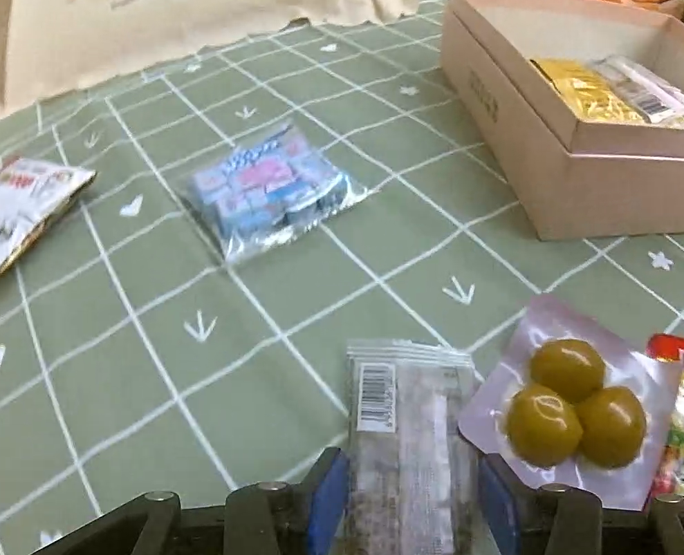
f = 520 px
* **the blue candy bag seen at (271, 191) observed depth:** 24 centimeters
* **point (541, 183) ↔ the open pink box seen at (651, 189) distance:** 5 centimeters
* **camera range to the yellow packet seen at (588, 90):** 30 centimeters
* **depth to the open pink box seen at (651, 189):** 21 centimeters
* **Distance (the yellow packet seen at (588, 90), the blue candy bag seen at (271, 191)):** 22 centimeters
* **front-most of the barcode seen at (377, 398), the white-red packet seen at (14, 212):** The barcode
